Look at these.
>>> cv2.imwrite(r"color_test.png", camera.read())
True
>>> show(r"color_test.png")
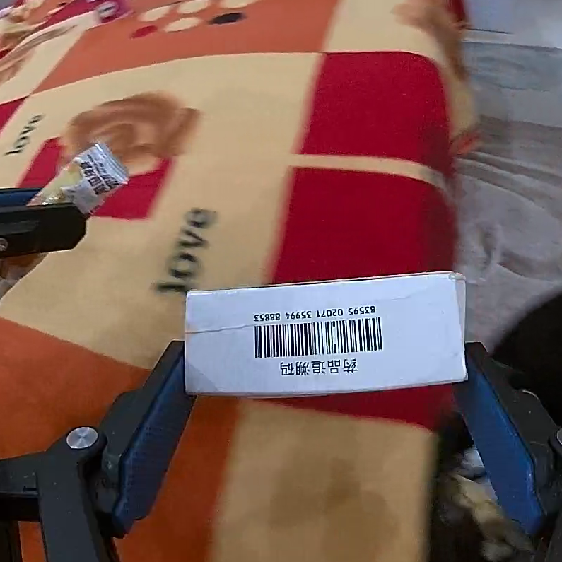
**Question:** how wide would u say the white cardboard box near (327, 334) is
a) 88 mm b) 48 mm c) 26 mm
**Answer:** c

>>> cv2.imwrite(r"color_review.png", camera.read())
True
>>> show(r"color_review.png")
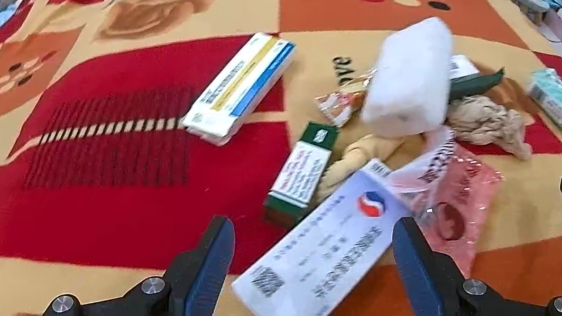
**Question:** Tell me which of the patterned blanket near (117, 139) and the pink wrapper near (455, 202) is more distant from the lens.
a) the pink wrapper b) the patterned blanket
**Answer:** b

